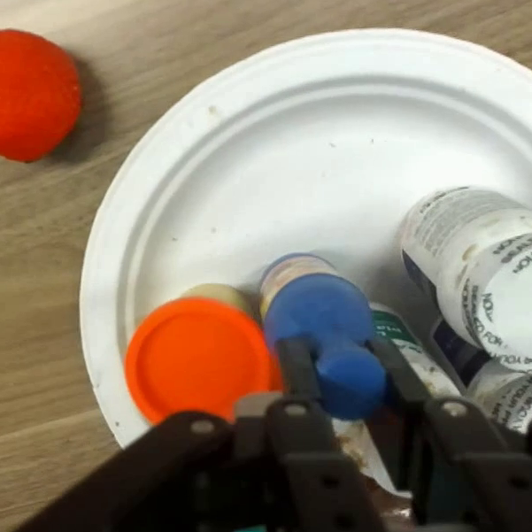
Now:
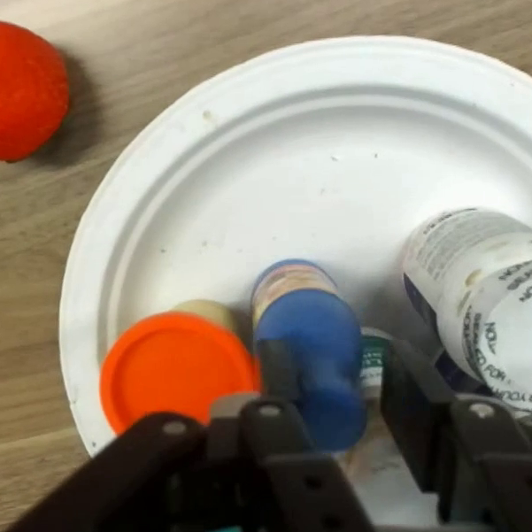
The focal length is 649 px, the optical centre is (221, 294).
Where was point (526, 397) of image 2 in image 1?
[521, 359]
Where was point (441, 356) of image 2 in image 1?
[439, 326]
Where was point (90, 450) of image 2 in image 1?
[114, 429]
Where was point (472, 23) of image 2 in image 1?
[459, 11]
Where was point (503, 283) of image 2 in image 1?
[497, 257]
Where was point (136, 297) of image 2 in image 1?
[152, 285]
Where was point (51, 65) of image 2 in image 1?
[64, 69]
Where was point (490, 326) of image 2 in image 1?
[487, 296]
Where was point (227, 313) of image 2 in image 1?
[238, 295]
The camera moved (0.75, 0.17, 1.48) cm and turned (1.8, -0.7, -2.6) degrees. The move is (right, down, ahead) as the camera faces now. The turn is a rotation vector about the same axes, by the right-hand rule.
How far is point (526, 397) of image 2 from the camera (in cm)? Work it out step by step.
Same point in image 1: (521, 359)
Lens distortion: small
Without the rotation = (521, 359) rotated by (-1.8, 0.7, 2.6) degrees = (528, 394)
Disparity in y = 394 - 397 = -3 px, too small to triangulate
Depth by eye ≈ 17.0 cm
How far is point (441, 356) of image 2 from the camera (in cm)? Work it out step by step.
Same point in image 1: (439, 326)
Lens distortion: small
Without the rotation = (439, 326) rotated by (-1.8, 0.7, 2.6) degrees = (446, 357)
Disparity in x = 446 - 441 = 5 px, too small to triangulate
Depth by eye ≈ 24.6 cm
